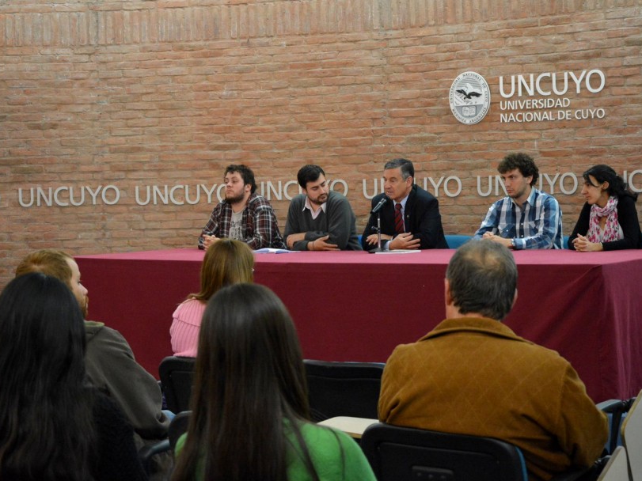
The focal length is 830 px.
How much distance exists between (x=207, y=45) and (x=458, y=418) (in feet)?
20.1

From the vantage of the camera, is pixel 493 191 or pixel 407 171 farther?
pixel 493 191

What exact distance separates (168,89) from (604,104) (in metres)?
3.77

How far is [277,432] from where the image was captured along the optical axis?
1.29m

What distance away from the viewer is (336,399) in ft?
8.55

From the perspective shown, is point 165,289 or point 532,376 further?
point 165,289

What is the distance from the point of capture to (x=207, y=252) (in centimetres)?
307

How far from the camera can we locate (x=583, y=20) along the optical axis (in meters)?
6.53

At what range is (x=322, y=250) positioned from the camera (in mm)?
5477

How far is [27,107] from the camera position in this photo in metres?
7.68

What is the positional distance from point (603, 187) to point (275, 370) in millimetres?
4049

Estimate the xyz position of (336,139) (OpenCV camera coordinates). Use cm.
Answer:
(14, -88, 719)

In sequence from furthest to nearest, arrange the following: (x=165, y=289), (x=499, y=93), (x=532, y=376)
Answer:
(x=499, y=93) → (x=165, y=289) → (x=532, y=376)

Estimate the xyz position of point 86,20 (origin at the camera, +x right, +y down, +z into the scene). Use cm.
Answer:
(-216, -203, 762)

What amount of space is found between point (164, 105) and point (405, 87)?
221 centimetres

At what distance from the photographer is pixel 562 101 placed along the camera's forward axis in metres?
6.61

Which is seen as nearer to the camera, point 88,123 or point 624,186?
point 624,186

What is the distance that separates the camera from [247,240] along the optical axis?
581 centimetres

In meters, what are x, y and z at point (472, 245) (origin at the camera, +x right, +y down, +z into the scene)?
(0.40, 0.01, 2.18)

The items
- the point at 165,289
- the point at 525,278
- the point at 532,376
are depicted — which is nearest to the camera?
the point at 532,376

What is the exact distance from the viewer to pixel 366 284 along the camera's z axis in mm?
4080

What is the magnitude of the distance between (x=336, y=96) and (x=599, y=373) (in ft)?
14.1

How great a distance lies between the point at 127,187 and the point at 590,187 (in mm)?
4316
